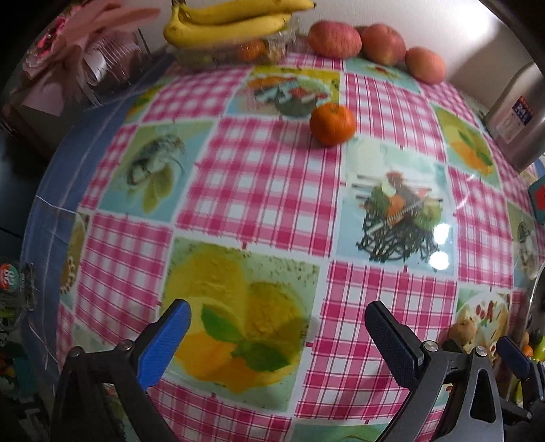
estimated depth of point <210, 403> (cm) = 12
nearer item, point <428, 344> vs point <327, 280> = point <428, 344>
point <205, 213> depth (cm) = 16
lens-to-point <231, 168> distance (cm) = 17
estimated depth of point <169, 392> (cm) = 12
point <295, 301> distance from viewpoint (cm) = 14
